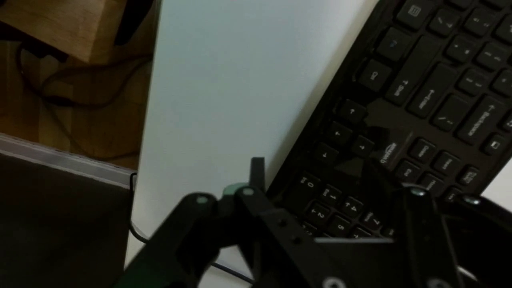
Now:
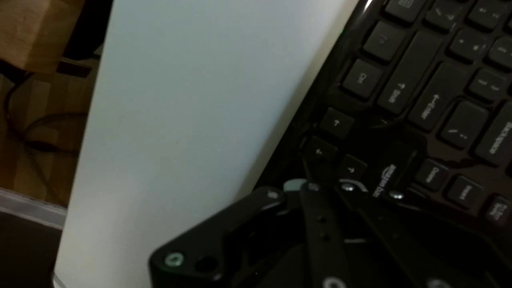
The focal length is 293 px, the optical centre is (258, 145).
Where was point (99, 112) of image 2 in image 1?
[157, 100]
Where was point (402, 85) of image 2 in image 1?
[406, 82]
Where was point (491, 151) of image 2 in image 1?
[469, 133]
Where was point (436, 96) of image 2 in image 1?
[431, 90]
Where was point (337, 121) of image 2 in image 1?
[352, 110]
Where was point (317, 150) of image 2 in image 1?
[336, 132]
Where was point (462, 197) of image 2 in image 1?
[444, 167]
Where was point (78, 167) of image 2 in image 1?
[143, 143]
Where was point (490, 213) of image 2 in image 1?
[463, 179]
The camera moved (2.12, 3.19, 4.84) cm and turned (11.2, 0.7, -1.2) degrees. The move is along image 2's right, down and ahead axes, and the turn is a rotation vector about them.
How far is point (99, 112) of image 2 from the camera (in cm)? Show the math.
Match in image 1: (157, 100)
Lens distortion: small
Corrected for the turn = (157, 100) rotated by (-11.2, -0.7, 1.2) degrees = (155, 155)
Parallax in x = 155 - 99 = 56 px
Pixels from centre = 155 - 258 = -103 px
Depth = (focal length × move right - pixels from centre × move ahead) / parallax = (293 × 2.12 - (-103) × 4.84) / 56 = (621.16 - (-498.52)) / 56 = 1119.68 / 56 = 20.0 cm
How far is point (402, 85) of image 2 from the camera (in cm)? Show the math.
Match in image 1: (406, 82)
Lens distortion: small
Corrected for the turn = (406, 82) rotated by (-11.2, -0.7, 1.2) degrees = (399, 143)
Parallax in y = 143 - 85 = 58 px
Pixels from centre = 143 - 145 = -2 px
Depth = (focal length × move down - pixels from centre × move ahead) / parallax = (293 × 3.19 - (-2) × 4.84) / 58 = (934.67 - (-9.68)) / 58 = 944.35 / 58 = 16.3 cm
